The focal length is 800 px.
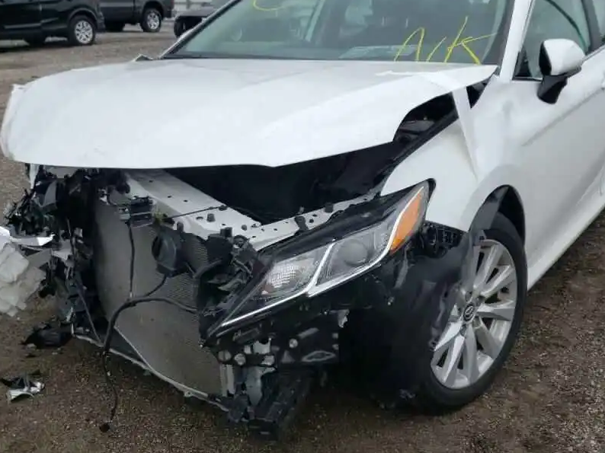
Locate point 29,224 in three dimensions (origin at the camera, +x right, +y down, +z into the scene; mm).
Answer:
(-1043, -6, 3082)

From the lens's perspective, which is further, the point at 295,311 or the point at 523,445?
the point at 523,445

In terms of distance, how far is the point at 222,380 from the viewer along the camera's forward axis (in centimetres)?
256

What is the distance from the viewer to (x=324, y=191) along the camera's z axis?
2.64 meters

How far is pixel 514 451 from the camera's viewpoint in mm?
2801

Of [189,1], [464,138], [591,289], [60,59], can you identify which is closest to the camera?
[464,138]

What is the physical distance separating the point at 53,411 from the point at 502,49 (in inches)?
90.7

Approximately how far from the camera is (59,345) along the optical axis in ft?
10.5

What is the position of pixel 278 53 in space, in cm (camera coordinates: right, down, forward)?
(-11, -80, 370)

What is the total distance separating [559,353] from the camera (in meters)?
3.52

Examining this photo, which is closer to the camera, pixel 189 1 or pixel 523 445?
pixel 523 445

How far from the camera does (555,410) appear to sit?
3.05 metres

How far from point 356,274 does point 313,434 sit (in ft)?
2.83

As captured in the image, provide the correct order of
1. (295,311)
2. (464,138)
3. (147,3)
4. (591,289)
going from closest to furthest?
(295,311)
(464,138)
(591,289)
(147,3)

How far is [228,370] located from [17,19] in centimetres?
1555

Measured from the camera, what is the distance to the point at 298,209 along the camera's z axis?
2.59 meters

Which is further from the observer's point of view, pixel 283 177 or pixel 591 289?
pixel 591 289

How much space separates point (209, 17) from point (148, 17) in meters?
18.7

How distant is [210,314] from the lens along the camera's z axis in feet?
7.66

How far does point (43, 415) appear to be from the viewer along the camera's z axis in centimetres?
310

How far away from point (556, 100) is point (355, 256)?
1.57m

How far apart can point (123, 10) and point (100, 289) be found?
1956cm

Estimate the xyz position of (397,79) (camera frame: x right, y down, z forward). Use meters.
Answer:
(0.33, -0.51, 2.79)
